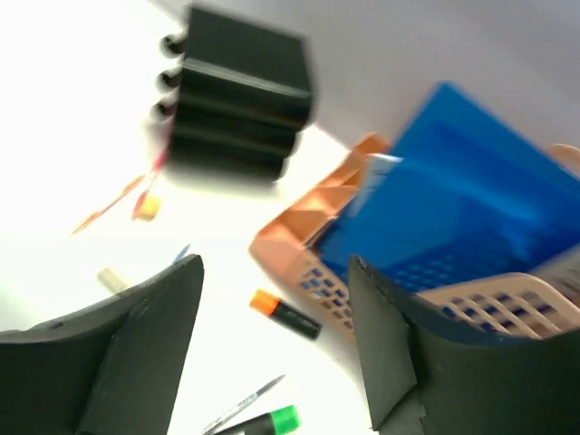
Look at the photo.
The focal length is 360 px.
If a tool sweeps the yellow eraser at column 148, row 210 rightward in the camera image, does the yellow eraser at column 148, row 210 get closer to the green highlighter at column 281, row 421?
yes
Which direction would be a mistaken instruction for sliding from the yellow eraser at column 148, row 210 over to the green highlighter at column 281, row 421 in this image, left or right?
left
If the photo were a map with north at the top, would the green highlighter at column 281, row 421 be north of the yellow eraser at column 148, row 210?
no
